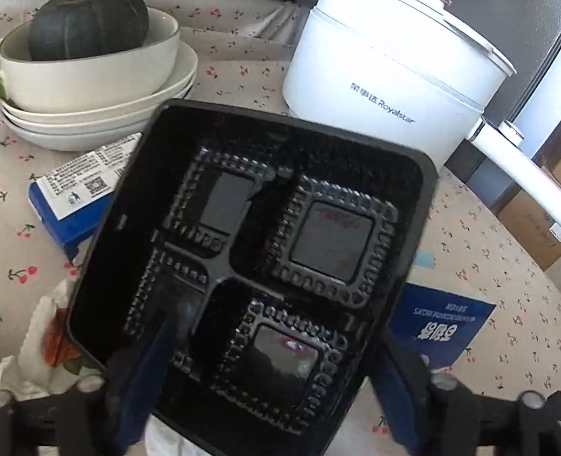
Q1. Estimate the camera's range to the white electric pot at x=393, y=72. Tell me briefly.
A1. The white electric pot at x=393, y=72 is at a depth of 250 mm.

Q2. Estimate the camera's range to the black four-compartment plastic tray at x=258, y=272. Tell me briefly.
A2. The black four-compartment plastic tray at x=258, y=272 is at a depth of 117 mm.

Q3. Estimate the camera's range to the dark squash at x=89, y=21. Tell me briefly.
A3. The dark squash at x=89, y=21 is at a depth of 165 mm.

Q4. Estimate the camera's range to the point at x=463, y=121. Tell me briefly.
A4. The point at x=463, y=121 is at a depth of 282 mm.

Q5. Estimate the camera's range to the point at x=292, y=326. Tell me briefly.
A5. The point at x=292, y=326 is at a depth of 110 mm.

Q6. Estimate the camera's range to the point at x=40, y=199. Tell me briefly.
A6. The point at x=40, y=199 is at a depth of 152 mm.

